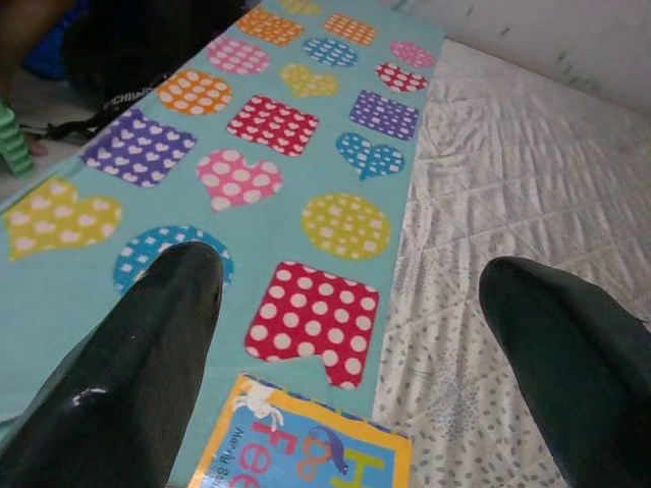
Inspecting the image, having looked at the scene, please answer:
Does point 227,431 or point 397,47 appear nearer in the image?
point 227,431

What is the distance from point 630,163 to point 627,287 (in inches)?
18.43

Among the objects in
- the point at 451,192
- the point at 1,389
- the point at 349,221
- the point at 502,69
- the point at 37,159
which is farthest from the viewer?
the point at 502,69

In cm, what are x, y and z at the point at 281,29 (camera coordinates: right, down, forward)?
(-10.0, -49.4, 94.8)

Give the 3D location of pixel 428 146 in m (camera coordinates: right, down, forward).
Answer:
(0.199, -0.189, 0.798)

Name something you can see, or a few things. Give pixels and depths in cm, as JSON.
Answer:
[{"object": "book", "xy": [305, 452], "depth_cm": 37.9}]

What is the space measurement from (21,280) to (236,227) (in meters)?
0.24

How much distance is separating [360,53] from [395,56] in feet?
0.33

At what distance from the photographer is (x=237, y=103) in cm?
73.5

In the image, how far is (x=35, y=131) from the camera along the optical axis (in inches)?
42.61

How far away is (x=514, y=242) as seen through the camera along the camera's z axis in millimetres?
668

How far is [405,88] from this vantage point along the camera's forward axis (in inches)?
36.56

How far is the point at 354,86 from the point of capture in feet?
2.86

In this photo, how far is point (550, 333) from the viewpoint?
2.93 inches

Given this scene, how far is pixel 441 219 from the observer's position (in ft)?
2.18

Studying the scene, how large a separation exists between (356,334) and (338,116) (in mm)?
459

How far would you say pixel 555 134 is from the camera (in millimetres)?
970

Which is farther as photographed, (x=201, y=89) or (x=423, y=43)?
(x=423, y=43)
